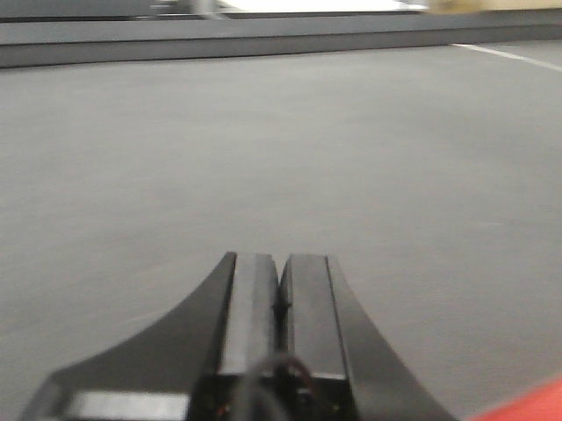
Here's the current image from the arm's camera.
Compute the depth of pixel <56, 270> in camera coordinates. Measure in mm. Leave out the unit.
328

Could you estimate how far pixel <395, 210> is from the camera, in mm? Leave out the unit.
421

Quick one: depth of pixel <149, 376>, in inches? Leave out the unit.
2.6

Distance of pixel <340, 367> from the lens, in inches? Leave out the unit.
3.1

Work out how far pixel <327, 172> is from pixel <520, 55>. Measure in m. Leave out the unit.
0.865

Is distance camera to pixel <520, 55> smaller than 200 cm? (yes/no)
Yes

